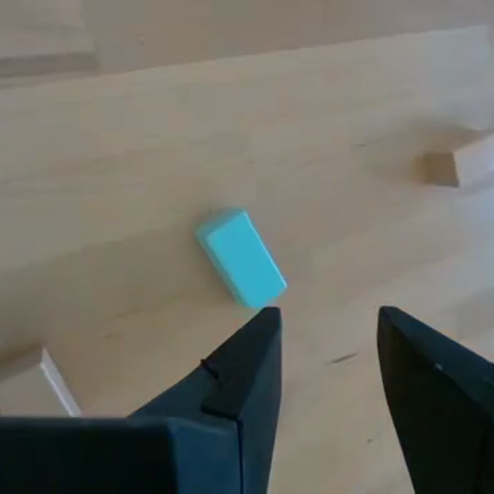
If this shot were displayed unmirrored, unlike a selfie preview, is the teal block at (x=229, y=239) on the right or left of the pale tan block at (x=28, y=391)?
=> Right.
Going sideways from the right border of the picture to the teal block at (x=229, y=239), would the path cross the pale tan block at (x=28, y=391)'s horizontal position?
=> No.
